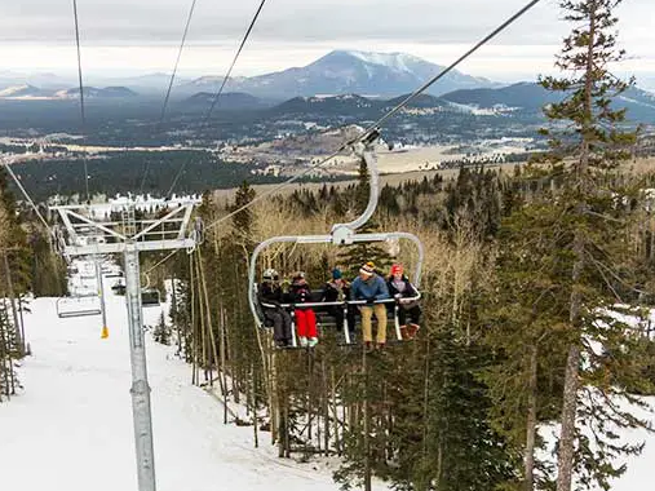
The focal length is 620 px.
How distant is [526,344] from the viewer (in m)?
15.3

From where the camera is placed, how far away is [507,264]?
57.6 feet

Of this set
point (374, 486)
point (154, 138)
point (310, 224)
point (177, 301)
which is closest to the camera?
point (154, 138)

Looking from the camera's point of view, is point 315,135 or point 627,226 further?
point 315,135

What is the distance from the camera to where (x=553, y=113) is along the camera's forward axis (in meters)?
13.7

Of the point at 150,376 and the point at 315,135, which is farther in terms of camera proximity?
the point at 150,376

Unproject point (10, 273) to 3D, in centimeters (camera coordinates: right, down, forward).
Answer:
(-2173, 191, 4190)

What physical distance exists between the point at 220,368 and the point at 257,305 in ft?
100

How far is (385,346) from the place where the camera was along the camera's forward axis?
22619mm

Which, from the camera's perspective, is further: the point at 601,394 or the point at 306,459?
the point at 306,459

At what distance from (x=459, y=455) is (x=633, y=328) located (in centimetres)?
723

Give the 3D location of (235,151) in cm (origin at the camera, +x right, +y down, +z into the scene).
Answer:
(-258, -263, 1729)

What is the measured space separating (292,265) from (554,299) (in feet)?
77.4

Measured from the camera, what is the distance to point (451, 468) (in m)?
18.8

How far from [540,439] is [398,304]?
8.24m

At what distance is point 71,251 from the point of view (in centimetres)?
917

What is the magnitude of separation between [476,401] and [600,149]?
9024mm

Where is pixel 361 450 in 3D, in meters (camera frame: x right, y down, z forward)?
(1.26, 7.76, 23.43)

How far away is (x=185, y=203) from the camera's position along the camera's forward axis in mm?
9305

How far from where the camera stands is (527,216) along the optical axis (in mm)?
14277

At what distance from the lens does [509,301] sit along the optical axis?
1587 cm

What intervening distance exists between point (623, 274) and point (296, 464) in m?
19.9

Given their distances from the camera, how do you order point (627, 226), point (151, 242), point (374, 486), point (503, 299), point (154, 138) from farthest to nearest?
point (374, 486) > point (154, 138) > point (503, 299) > point (627, 226) > point (151, 242)
